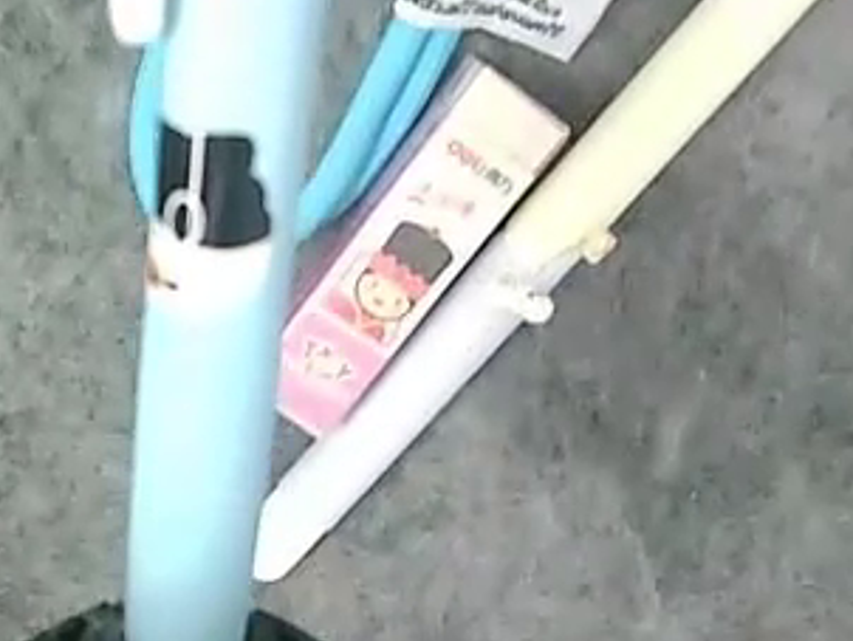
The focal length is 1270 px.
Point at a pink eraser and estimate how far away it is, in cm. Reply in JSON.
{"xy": [484, 139], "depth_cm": 18.0}
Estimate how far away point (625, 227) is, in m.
0.20
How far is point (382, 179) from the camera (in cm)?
19.0
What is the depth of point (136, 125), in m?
0.19
